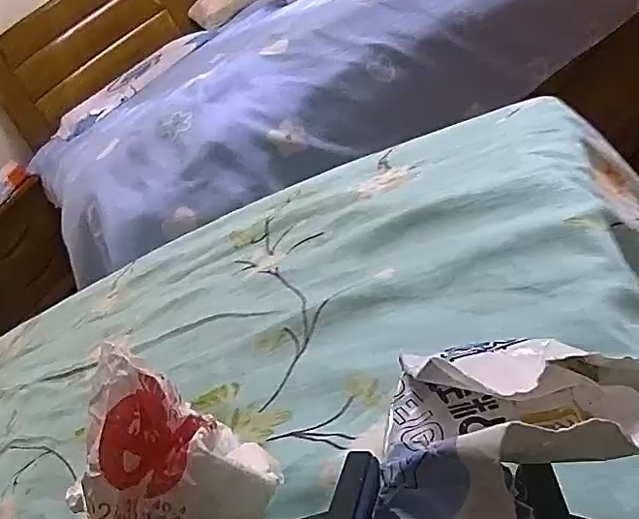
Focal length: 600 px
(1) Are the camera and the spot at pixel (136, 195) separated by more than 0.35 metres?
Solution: yes
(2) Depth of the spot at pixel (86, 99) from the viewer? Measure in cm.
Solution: 219.1 centimetres
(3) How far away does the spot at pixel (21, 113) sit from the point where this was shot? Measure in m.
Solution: 2.088 metres
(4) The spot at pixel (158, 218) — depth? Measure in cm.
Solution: 57.4 centimetres
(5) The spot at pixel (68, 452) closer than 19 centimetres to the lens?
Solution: no
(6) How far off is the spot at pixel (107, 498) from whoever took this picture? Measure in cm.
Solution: 15.1 centimetres
